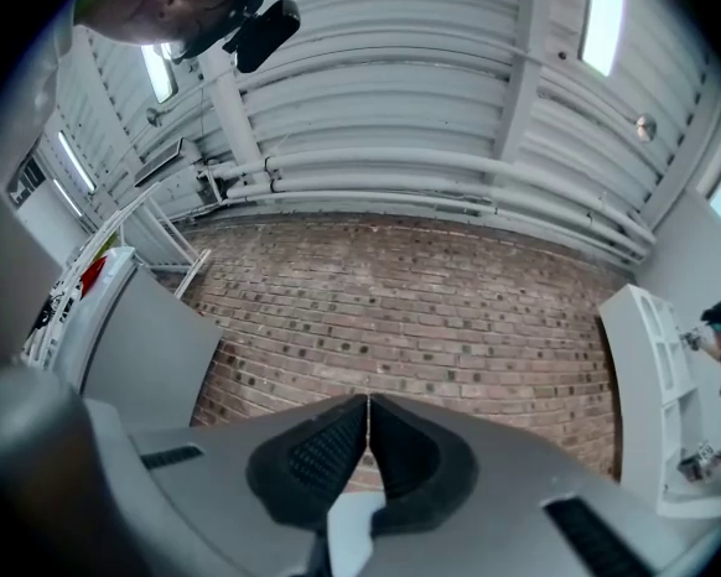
1. Is the brick wall at pixel (468, 339) further away from the camera than point (430, 234)? (yes/no)
No.
2. camera to point (378, 362) distance pls
[centimeters]
71.4 cm.
3. If you stretched a string from point (430, 234) straight to the brick wall at pixel (468, 339), how long would it be (centimeters)?
70.5 cm.
4. How far off is point (455, 337) from whoever took this picture (centimeters)?
73.7 cm.
5. What is the distance between the camera and point (366, 279) (centimeters)?
96.1 cm.
6. Find which of point (325, 214) and point (367, 327) lies farther from the camera.
Point (325, 214).
